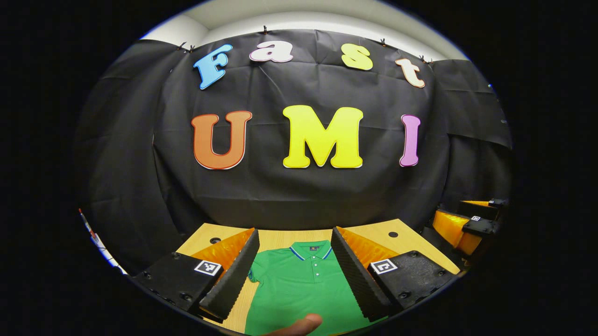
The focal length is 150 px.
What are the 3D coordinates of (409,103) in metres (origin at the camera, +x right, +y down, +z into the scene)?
(0.556, -0.376, 0.509)

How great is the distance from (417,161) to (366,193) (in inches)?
12.44

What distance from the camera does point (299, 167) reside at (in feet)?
1.93

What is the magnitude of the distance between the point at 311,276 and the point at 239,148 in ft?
1.96

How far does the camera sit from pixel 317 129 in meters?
0.57

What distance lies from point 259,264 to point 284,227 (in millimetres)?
254

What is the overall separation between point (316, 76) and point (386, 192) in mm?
682

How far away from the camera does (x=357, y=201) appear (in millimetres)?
614

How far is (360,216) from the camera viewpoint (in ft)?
2.08

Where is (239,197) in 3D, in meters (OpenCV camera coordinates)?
(-0.250, 0.132, 0.604)

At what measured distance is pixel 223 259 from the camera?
0.08 meters

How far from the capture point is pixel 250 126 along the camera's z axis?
0.58 m

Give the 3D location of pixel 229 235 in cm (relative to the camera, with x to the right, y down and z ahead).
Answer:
(-29.9, 32.7, 54.7)

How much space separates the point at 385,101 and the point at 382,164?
350mm

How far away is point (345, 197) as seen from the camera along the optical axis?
0.61 m

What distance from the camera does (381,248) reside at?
0.290 ft

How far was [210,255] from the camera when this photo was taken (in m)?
0.08

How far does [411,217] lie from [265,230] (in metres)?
0.73
